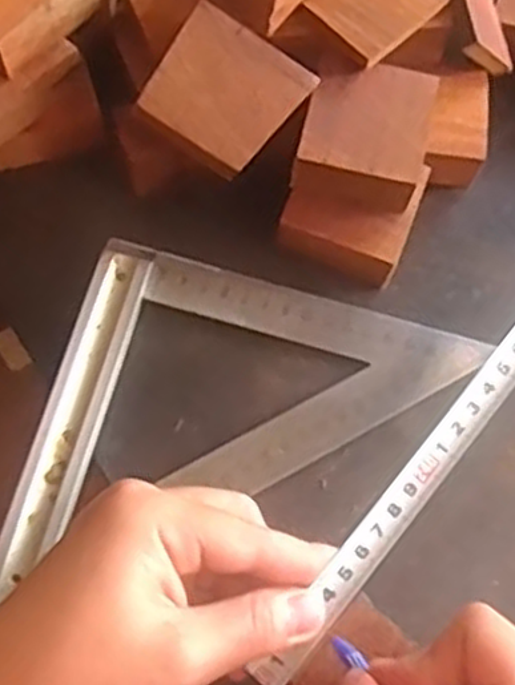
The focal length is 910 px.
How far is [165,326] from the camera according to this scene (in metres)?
0.43

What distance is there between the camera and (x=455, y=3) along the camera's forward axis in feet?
1.38

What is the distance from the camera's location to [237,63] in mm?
392

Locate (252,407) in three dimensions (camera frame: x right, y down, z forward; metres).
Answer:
(-0.003, 0.030, 0.414)

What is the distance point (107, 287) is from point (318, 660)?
7.44 inches

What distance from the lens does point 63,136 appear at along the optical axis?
1.483ft

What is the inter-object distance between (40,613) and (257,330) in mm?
176

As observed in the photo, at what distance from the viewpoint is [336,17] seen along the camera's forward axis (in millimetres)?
410

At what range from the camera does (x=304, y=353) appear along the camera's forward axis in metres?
0.43

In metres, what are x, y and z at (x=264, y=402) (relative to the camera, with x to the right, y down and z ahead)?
(0.003, 0.027, 0.416)

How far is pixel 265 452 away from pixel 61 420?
0.299 feet

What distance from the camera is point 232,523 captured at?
32.1cm

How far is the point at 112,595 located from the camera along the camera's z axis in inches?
11.62

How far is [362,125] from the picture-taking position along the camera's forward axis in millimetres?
404

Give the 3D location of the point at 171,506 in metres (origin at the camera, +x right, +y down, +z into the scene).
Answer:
(-0.030, 0.057, 0.315)
